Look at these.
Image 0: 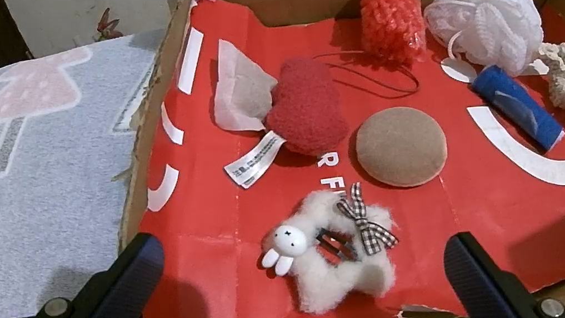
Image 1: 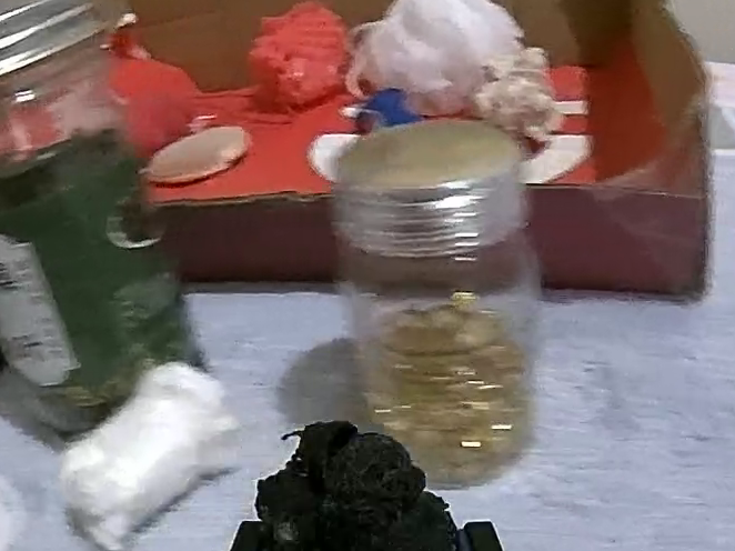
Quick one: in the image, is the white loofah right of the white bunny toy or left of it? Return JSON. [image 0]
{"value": "right"}
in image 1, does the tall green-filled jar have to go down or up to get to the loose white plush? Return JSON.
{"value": "down"}
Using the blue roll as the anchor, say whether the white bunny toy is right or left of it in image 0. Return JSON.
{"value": "left"}
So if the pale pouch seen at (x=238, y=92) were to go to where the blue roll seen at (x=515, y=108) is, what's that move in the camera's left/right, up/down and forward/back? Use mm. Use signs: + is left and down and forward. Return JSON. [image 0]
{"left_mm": -184, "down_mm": 6, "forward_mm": 14}
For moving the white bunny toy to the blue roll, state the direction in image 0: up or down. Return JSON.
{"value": "up"}
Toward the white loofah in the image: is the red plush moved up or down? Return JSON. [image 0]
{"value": "up"}
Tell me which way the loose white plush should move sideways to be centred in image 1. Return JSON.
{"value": "right"}
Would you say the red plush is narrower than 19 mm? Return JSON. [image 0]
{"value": false}
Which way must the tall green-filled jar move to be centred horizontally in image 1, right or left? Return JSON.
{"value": "right"}
